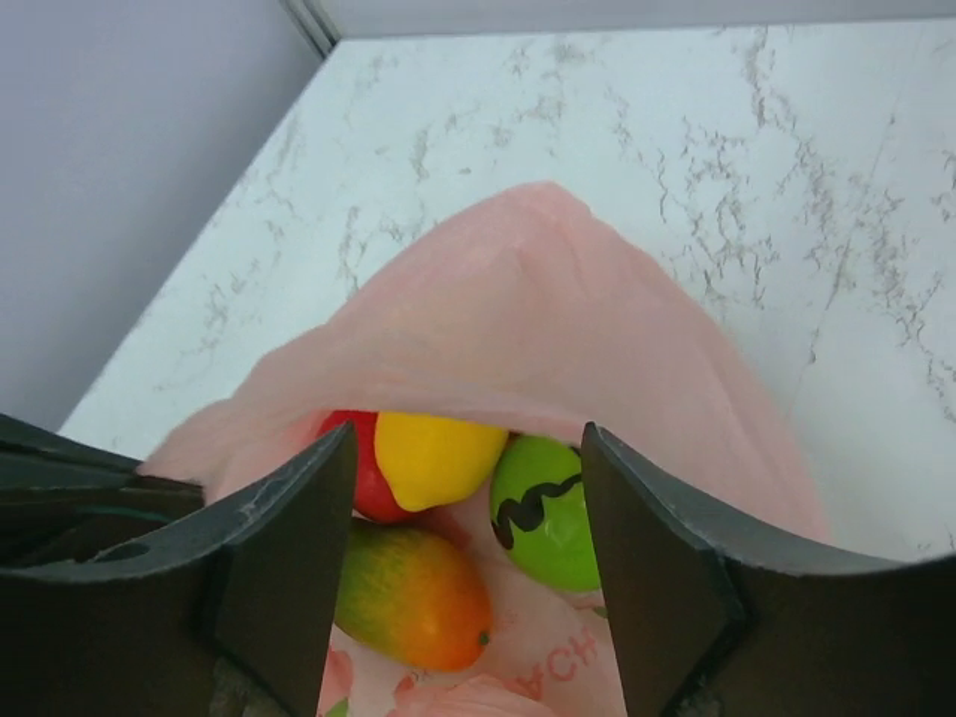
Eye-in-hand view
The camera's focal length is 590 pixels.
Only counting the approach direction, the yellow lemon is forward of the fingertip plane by 56 mm.
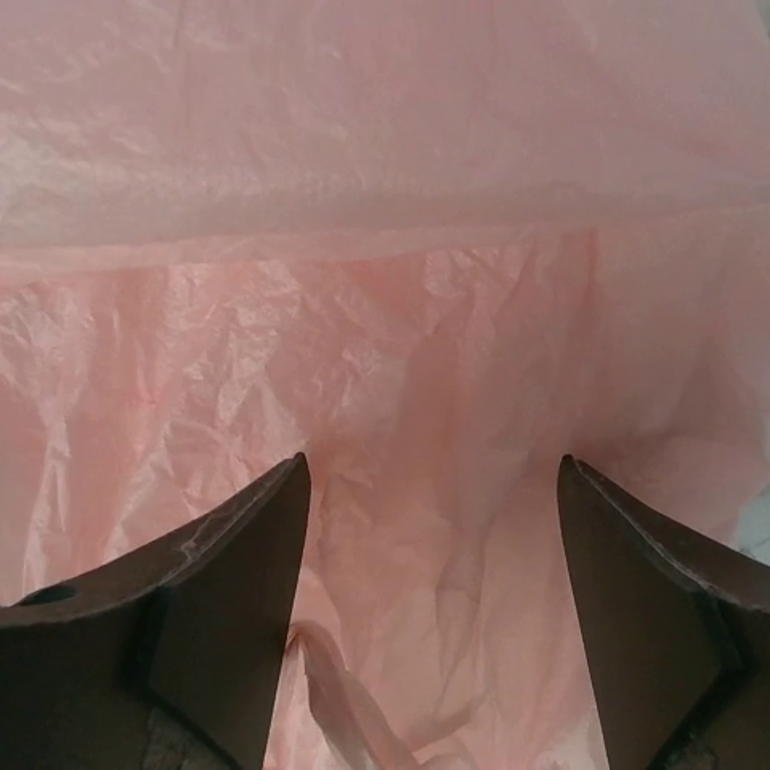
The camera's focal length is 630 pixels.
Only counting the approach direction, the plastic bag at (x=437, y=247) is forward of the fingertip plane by 47 mm.
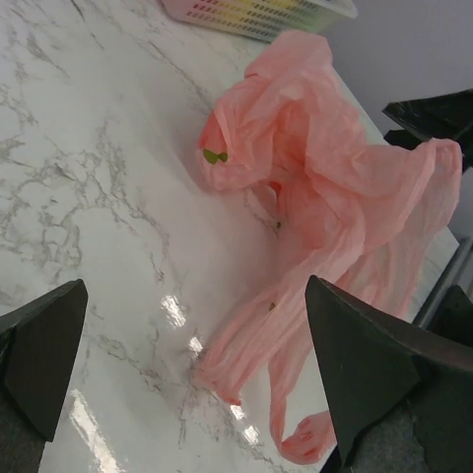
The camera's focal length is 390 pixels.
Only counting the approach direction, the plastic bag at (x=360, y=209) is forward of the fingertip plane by 130 mm.
